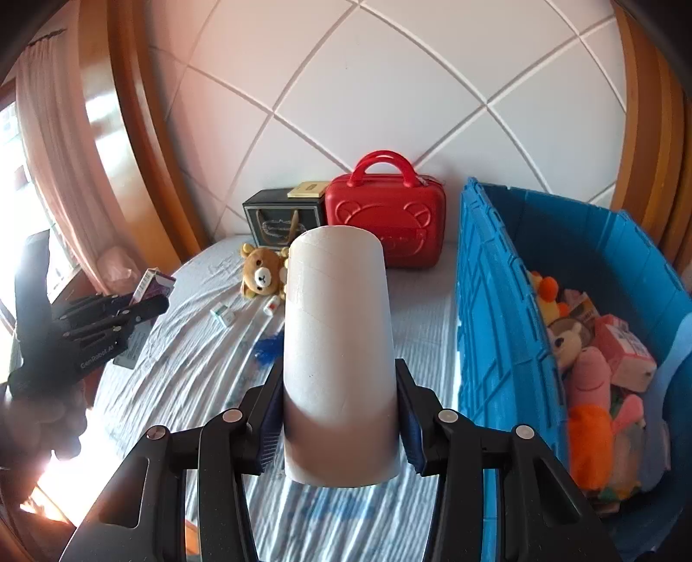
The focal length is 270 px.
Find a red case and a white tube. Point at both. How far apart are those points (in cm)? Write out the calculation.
Red case: at (402, 207), depth ~ 57.4 cm
White tube: at (340, 379), depth ~ 8.5 cm
Difference across the image ~ 26.7 cm
Depth difference = 57.4 - 8.5 = 48.9 cm
Total distance = sqrt(difference across the image**2 + depth difference**2) = sqrt(26.7**2 + 48.9**2) = 55.7 cm
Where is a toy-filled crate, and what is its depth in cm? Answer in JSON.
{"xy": [513, 231], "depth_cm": 43.6}
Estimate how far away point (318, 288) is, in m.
0.10
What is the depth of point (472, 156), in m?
0.58
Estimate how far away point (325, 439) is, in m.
0.08
